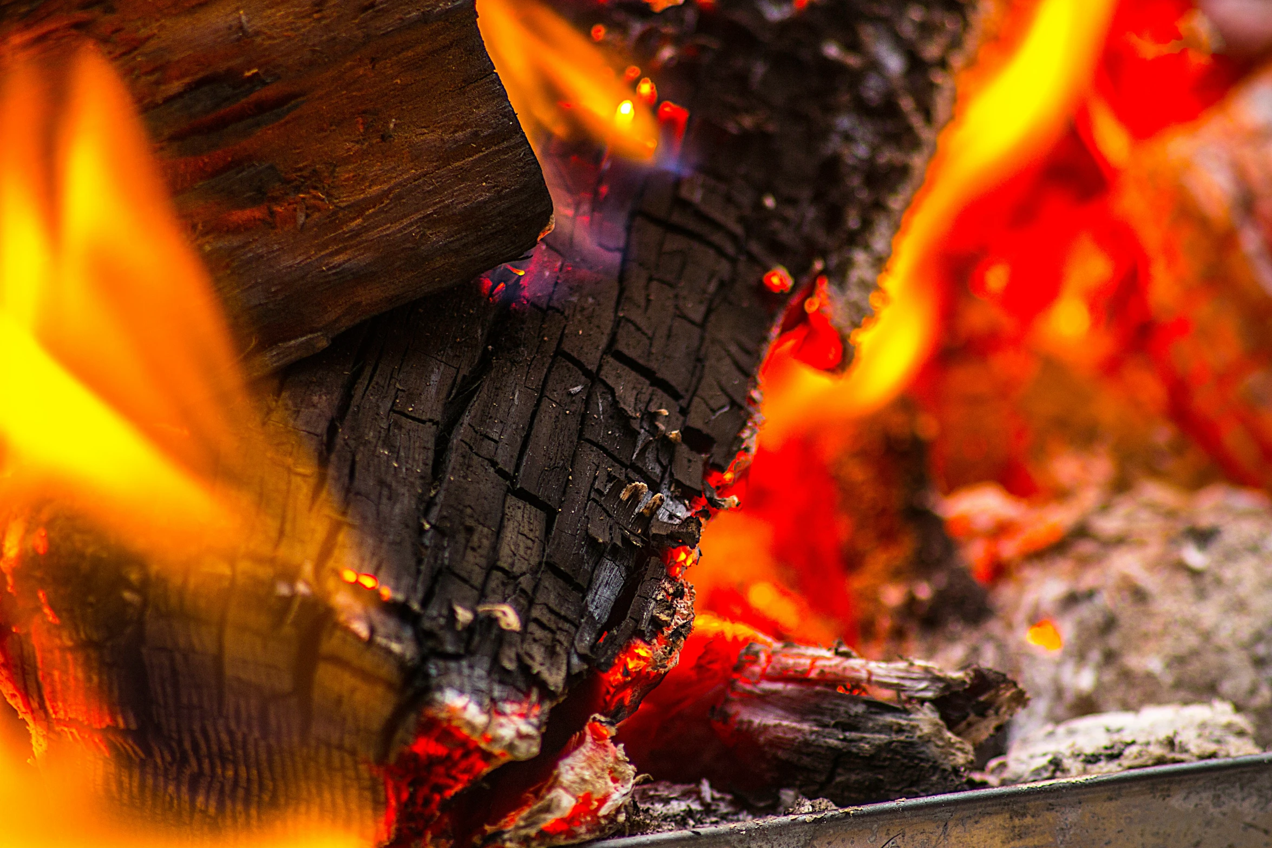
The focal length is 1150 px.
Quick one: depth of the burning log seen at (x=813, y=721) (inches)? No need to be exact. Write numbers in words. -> Eleven inches.
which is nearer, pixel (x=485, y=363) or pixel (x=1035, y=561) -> Pixel (x=485, y=363).
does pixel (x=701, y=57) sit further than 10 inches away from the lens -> Yes.
